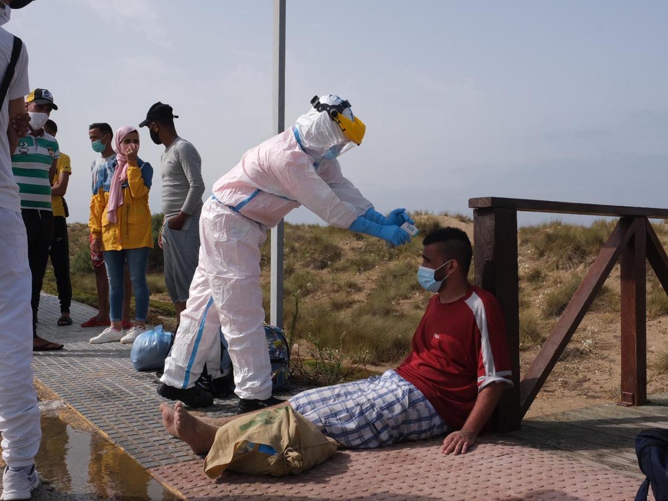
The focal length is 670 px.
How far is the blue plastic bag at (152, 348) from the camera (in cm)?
484.4
